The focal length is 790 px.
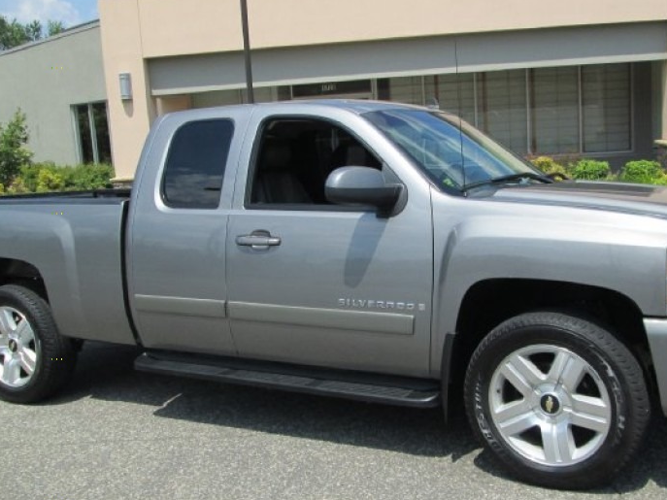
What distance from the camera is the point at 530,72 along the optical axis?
18.3 metres

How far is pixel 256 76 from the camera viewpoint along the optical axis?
1731 centimetres

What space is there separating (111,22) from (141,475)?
49.5ft

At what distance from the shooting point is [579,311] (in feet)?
12.3

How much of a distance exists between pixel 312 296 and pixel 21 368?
242 centimetres

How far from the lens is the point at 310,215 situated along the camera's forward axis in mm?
4281

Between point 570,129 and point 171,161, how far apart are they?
1536 centimetres

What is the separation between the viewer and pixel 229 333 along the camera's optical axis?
457 centimetres

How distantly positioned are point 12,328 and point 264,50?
41.5 ft

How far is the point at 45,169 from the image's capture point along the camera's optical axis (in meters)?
21.1

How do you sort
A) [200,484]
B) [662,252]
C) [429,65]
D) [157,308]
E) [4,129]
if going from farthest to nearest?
[4,129]
[429,65]
[157,308]
[200,484]
[662,252]

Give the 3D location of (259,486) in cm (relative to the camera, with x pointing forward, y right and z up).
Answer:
(394, -37, -118)

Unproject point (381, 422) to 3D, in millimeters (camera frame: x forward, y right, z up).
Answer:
(4691, 284, -1027)

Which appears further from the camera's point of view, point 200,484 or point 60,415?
point 60,415

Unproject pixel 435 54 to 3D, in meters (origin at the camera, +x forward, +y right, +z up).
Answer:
(16.78, 2.18, 4.17)

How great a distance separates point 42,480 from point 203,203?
5.68 ft

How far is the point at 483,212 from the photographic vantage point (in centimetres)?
382

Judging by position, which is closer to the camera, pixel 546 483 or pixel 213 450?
pixel 546 483

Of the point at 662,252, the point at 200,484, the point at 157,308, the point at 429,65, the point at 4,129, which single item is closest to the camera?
the point at 662,252

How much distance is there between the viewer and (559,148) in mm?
18569

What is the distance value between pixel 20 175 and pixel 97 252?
54.2 feet

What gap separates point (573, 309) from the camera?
12.3 feet

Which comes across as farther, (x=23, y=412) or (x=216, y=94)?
(x=216, y=94)
